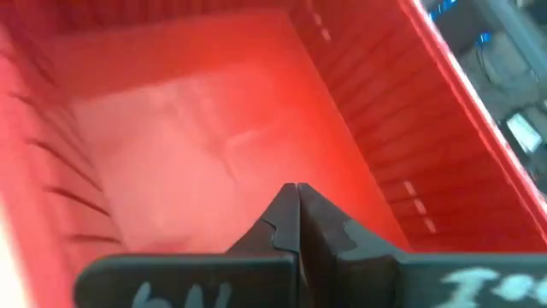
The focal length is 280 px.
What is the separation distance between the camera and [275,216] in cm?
7.5

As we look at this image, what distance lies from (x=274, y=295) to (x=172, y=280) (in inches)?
0.54

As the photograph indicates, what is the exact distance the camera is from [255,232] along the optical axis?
67 mm

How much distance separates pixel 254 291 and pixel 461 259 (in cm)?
2.7

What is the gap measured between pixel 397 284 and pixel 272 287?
0.02m

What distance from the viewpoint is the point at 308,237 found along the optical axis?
0.08m

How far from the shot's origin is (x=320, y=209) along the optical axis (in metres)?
0.08

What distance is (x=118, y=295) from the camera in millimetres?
37

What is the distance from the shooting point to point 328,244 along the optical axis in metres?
0.06

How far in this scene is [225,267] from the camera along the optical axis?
0.04m

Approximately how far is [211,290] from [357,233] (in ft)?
0.13

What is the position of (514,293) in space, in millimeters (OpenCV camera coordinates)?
(31, 18, 36)

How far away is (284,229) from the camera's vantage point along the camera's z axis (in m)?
0.07

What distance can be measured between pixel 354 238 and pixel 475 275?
1.18 inches

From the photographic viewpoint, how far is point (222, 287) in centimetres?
3.6

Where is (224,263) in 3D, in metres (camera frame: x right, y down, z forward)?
(-0.006, 0.014, 0.035)

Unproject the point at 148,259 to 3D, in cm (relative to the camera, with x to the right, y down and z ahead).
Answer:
(-1.7, 1.4, 3.7)
